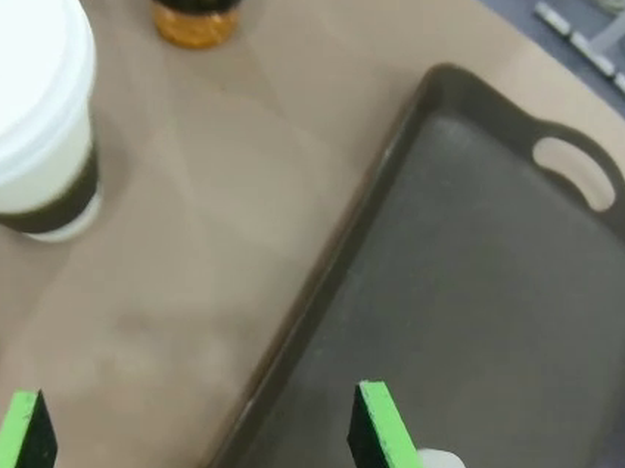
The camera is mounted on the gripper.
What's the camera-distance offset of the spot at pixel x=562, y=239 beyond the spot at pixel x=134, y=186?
0.071 m.
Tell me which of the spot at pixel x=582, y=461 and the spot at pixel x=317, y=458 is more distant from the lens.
The spot at pixel x=582, y=461.
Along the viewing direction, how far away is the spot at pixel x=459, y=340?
0.340 m.
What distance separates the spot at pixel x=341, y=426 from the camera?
0.309 m.
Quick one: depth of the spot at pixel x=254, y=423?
0.284 m.
